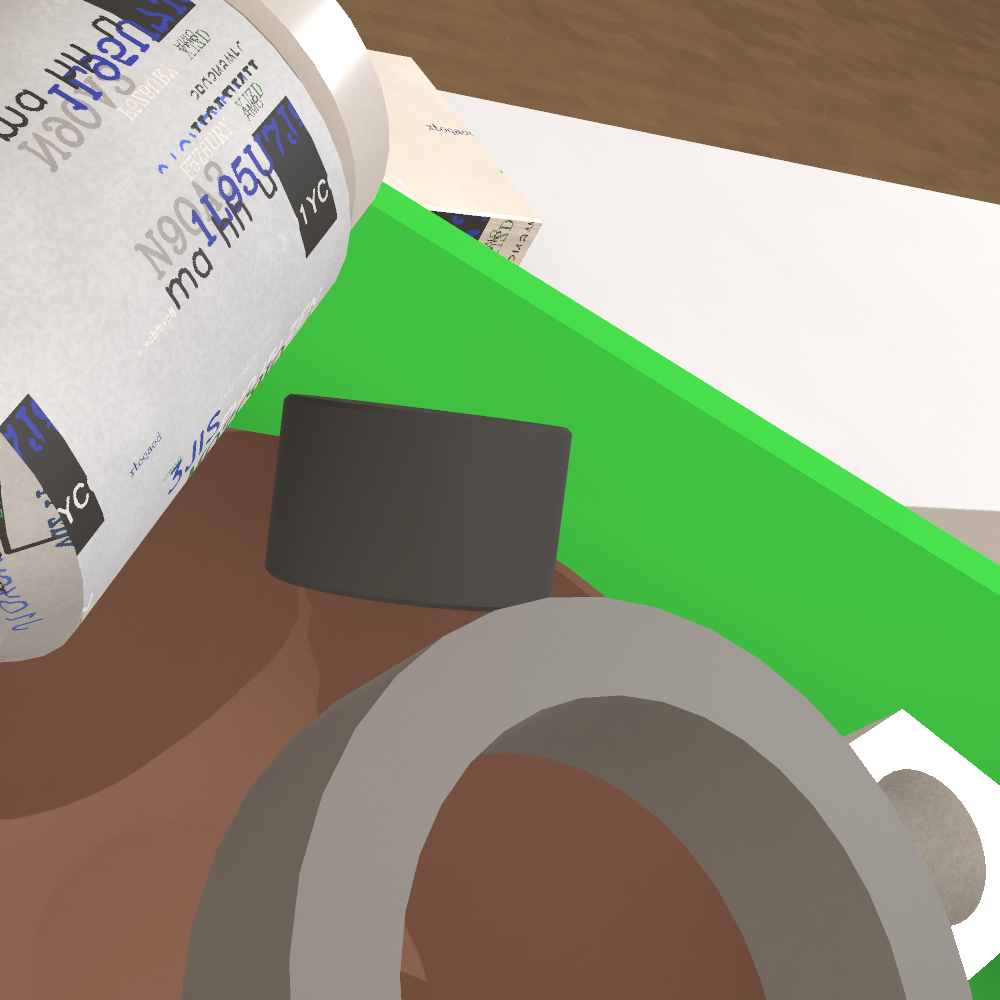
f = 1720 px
<question>Which is at a greater distance from the camera, the surface at (428, 747) or the cylinder located at (416, 504)?</question>
<answer>the cylinder located at (416, 504)</answer>
<question>What's the distance from my viewpoint to the surface at (883, 200), in cm? Roughly is fine.</question>
<answer>approx. 72 cm</answer>
<question>The surface at (995, 255) and the surface at (176, 878): which is further from the camera?</question>
<answer>the surface at (995, 255)</answer>
<question>Estimate the camera's range to the surface at (310, 703). Report lengths in cm. Roughly is fine.</question>
<answer>approx. 31 cm</answer>
<question>How much distance separates the camera from the surface at (624, 855), in cm? Roughly is fine.</question>
<answer>approx. 31 cm</answer>
<question>Compute the depth of the surface at (111, 304) in camera coordinates. Report lengths in cm. Roughly is fine.</question>
<answer>approx. 20 cm</answer>
